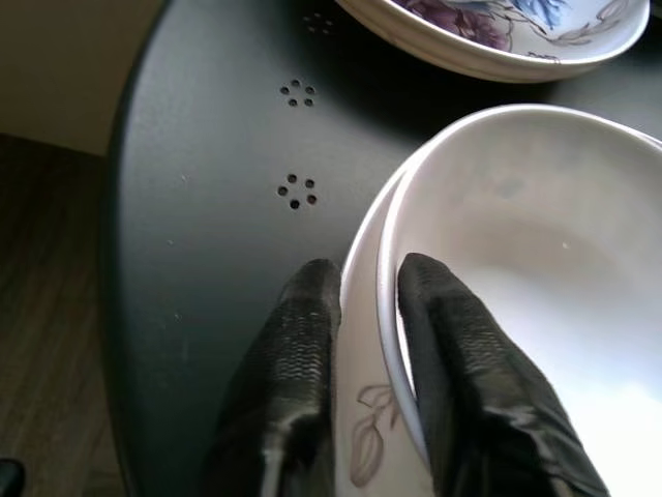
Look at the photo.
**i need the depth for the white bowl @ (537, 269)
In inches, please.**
6.4

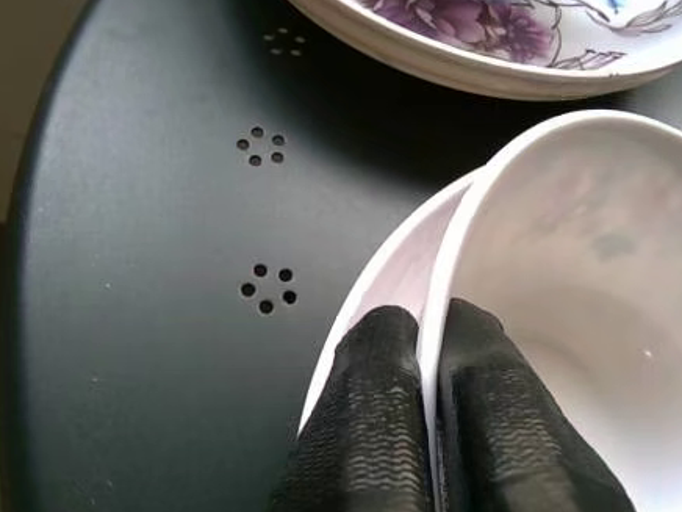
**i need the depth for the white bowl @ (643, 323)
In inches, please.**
6.1

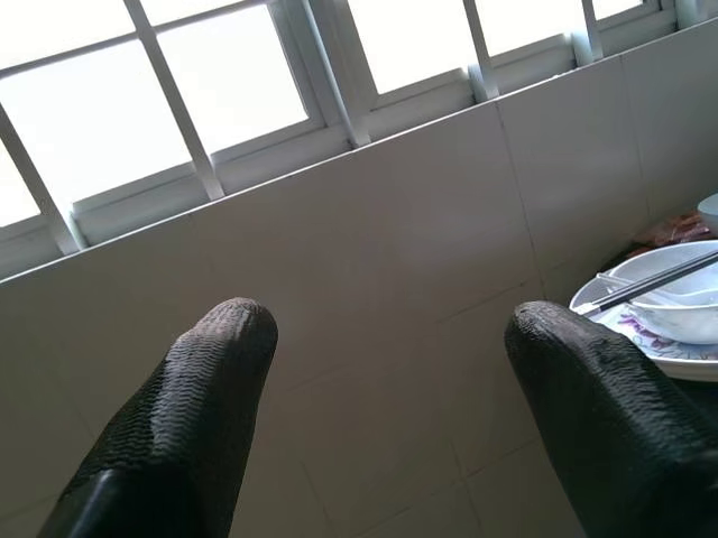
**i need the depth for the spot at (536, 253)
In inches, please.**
22.9

